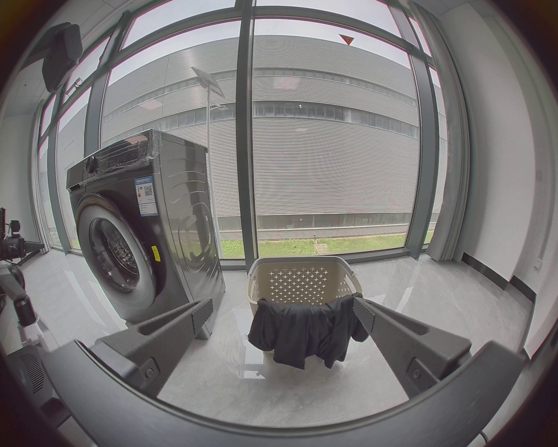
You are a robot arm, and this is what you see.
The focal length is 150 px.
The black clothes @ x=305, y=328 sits 36.9 centimetres from the camera.
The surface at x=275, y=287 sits 65.8 centimetres from the camera.
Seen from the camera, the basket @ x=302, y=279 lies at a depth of 64.5 centimetres.
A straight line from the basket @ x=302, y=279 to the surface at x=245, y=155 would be 70.0 centimetres long.
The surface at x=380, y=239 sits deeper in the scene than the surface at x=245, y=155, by 40.5 centimetres.
